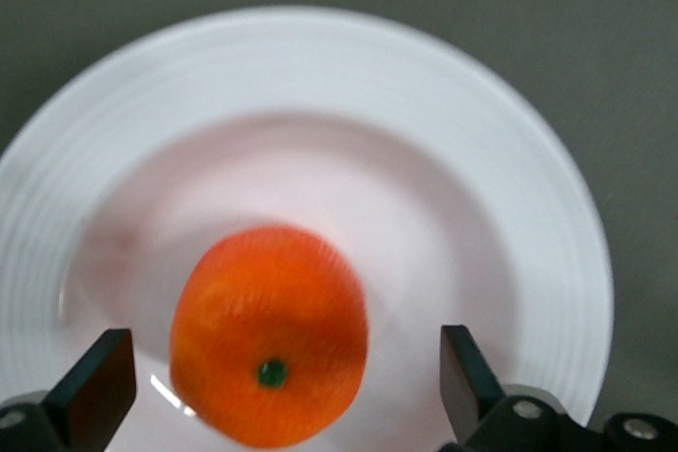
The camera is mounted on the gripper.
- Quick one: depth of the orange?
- 6.0 inches
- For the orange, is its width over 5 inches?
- nope
